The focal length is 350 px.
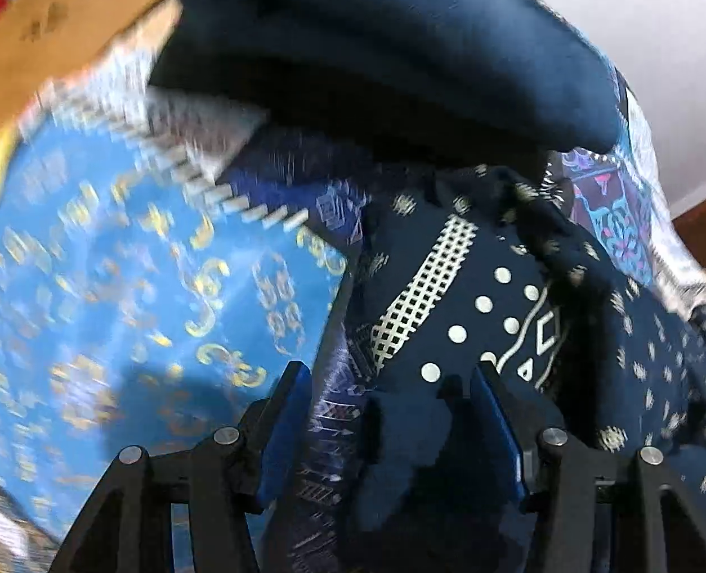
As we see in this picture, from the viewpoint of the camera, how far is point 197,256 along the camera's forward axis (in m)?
0.126

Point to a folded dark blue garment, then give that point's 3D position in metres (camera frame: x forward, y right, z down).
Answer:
(380, 32), at (0.092, 0.007, -0.084)

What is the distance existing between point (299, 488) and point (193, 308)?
0.082 metres

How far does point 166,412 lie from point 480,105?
0.172 m

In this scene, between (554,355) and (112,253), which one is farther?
(554,355)

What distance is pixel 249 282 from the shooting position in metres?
0.133

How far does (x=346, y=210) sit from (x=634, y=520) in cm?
16.2

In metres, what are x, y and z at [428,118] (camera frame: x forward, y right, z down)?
(0.145, 0.033, -0.078)

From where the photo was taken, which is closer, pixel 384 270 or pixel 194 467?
pixel 194 467

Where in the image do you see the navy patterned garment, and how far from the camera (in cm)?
[481,302], 13.7 cm

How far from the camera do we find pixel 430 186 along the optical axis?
160mm

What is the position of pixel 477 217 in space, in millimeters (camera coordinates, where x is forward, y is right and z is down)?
(160, 60, -34)

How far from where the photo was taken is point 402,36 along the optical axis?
92mm

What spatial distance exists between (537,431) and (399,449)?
0.059 m

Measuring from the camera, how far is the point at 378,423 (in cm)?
12.4

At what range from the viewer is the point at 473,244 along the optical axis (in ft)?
0.476

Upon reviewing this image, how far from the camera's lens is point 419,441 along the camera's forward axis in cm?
11.7

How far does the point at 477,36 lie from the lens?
9.0 centimetres

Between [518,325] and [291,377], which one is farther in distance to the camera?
[518,325]
